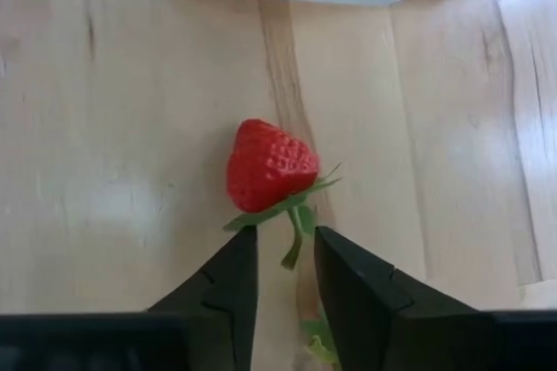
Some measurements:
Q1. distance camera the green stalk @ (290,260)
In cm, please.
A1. The depth is 13.1 centimetres.

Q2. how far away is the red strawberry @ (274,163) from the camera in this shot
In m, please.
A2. Estimated at 0.108 metres.

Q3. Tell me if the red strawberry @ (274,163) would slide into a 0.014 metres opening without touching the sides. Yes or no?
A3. No

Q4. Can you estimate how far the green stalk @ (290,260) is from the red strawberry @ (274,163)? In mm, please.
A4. That's roughly 43 millimetres.

